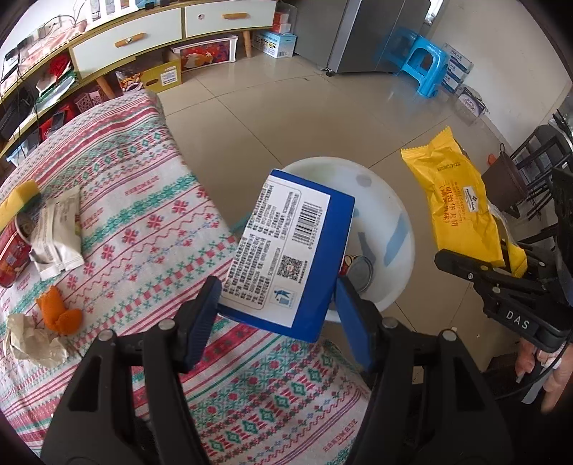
**Guess how far the white bin at pixel (401, 229) is from the lens. No need to be exact.**
24 cm

**Give me the range from the camera to point (389, 120). No need to be exact.**
88 cm

**The blue box at pixel (287, 258) further away than point (269, 91)? Return a boolean.**
false

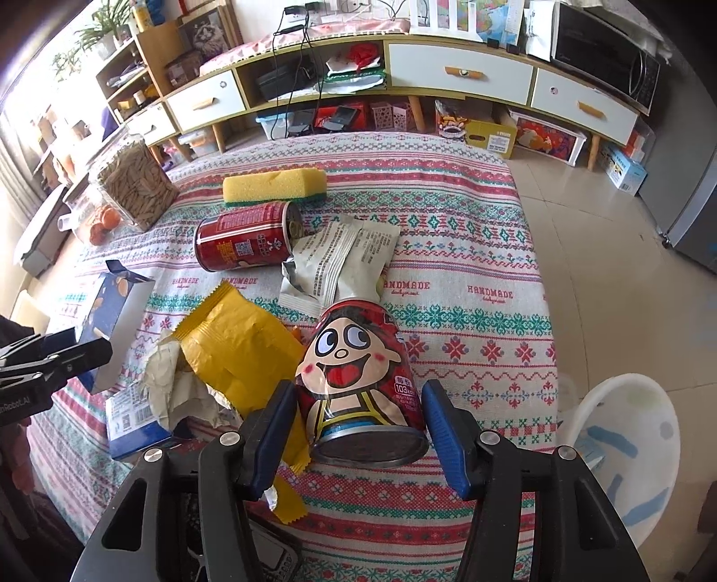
**Guess how far the yellow wrapper at pixel (238, 340) is from the lens. No need to be exact.**
14 cm

**Give me the range from the camera to the flat blue carton at pixel (135, 425). No need to be exact.**
15 cm

**The red cartoon-face can at pixel (363, 372) further away than the yellow sponge at pixel (274, 186)? Return a boolean.**
false

